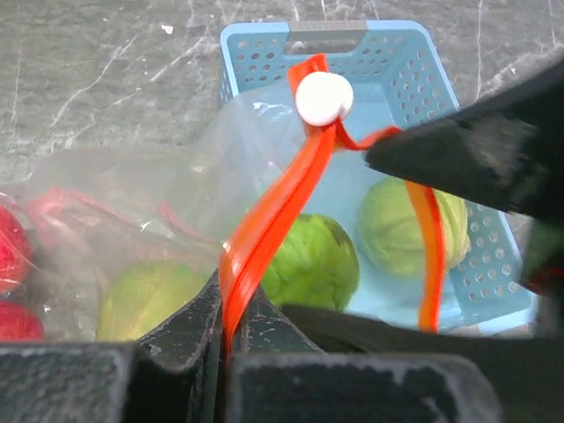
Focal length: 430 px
**Could you estimate how far the red-orange zipper at x=273, y=214 is from the camera? Tell me briefly.**
The red-orange zipper at x=273, y=214 sits about 4.6 inches away.

**Distance of the red-orange zipper at x=273, y=214 relative to the spot at pixel x=21, y=306? Tell me briefly.**
My estimate is 9.7 inches.

**Depth to the spot at pixel x=64, y=295, please. Tell me briefly.**
It's 12.9 inches away.

**What's the spatial distance between the spot at pixel x=520, y=410 and the spot at pixel x=429, y=15? Tell me briefly.**
Just about 22.8 inches.

**What's the depth of the spot at pixel x=382, y=28 in this frame? Tell me briefly.**
Roughly 16.3 inches.

**Given the spot at pixel x=429, y=15 and the spot at pixel x=342, y=339, return the one closer to the camera. Tell me briefly.**
It's the spot at pixel x=342, y=339.

